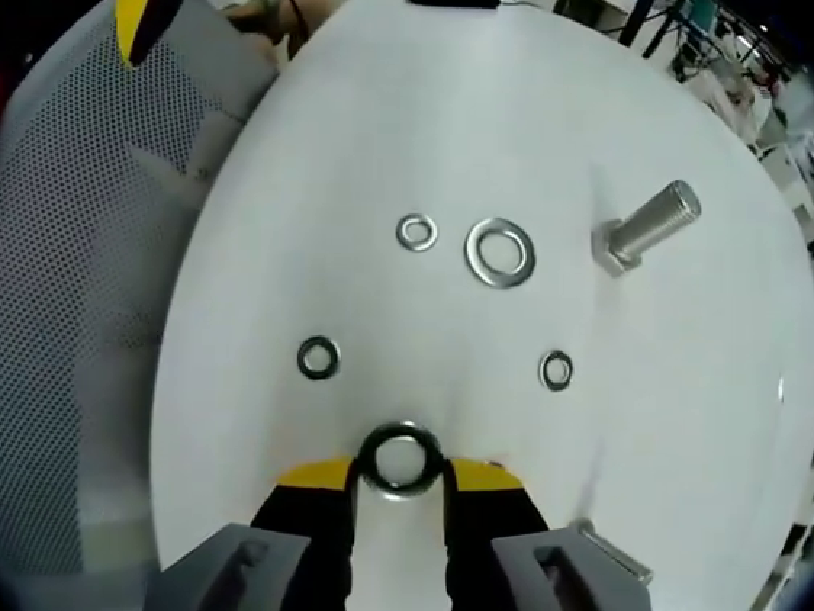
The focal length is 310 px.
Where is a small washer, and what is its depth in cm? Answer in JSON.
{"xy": [417, 245], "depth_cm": 14.0}
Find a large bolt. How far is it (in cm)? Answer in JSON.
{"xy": [620, 243], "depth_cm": 12.0}
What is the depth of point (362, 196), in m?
0.15
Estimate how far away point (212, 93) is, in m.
0.16
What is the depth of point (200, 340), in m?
0.14
